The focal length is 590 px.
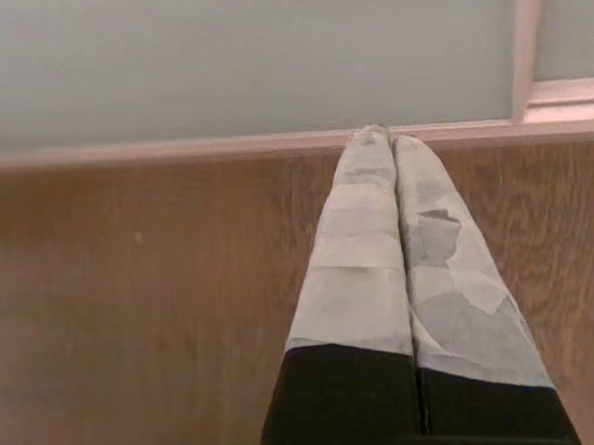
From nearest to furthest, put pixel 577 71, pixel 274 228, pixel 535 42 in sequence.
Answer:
pixel 535 42 → pixel 577 71 → pixel 274 228

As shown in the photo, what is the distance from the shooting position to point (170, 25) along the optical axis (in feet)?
1.31

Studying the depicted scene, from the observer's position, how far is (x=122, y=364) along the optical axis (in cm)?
86.6

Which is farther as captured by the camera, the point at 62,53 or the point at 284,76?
the point at 284,76

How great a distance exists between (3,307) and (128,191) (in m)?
0.28

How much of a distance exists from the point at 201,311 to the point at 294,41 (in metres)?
0.49

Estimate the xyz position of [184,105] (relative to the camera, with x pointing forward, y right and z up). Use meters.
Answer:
(0.602, -0.113, 0.119)

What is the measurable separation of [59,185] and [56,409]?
1.081 feet

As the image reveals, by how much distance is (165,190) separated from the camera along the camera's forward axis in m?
0.86

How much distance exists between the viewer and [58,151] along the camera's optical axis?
2.755ft

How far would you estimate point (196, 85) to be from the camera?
532 millimetres

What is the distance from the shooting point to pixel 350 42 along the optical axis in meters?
0.42

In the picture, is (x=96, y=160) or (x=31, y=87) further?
(x=96, y=160)

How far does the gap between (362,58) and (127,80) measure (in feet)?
0.69

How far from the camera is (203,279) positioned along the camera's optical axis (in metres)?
0.84

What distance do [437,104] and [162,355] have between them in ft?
1.70

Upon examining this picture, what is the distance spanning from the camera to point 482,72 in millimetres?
484

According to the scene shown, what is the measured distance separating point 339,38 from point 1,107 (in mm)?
378

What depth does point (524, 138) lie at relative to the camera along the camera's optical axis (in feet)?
2.28

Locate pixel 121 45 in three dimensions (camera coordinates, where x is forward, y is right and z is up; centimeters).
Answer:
(43.5, -12.8, 13.1)

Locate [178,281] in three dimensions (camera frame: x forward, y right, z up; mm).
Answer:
(847, -164, -81)

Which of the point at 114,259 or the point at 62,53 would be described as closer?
the point at 62,53

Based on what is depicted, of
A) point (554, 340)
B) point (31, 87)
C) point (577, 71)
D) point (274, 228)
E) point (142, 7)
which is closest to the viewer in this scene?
point (142, 7)
